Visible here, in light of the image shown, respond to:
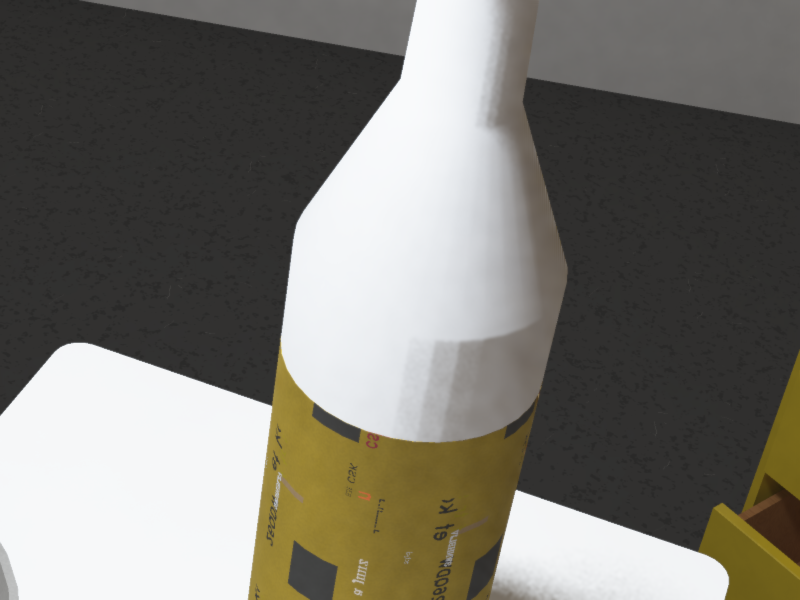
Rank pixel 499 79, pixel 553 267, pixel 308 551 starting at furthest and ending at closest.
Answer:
pixel 308 551 → pixel 553 267 → pixel 499 79

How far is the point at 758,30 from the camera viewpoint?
268.0 centimetres

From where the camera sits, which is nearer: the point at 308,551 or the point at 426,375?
the point at 426,375

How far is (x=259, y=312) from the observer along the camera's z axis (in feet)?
7.265

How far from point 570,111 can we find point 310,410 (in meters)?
2.250

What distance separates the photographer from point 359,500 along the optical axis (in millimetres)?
499

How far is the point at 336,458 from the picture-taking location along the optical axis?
494 mm

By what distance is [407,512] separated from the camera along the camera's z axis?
500mm

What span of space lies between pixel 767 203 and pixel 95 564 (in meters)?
2.057

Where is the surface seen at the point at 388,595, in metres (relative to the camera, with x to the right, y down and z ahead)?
(-0.003, 0.086, 0.520)

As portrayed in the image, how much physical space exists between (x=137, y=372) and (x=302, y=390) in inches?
9.38

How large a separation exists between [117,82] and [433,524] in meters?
2.160

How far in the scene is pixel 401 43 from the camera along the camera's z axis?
275.2cm

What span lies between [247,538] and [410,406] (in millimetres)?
197

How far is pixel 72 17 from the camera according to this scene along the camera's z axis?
8.915 feet

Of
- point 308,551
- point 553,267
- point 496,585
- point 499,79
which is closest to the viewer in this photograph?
point 499,79

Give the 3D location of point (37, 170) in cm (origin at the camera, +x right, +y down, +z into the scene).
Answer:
(-48.4, -17.3, 238.8)

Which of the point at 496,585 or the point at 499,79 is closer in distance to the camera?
the point at 499,79

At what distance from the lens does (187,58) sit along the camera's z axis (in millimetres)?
2669

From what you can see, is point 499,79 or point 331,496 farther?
point 331,496

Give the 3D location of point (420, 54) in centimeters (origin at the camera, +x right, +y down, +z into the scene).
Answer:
(0.5, -6.1, 44.4)

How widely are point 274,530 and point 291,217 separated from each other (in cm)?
186.4

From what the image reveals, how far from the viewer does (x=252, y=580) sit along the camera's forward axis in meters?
0.561
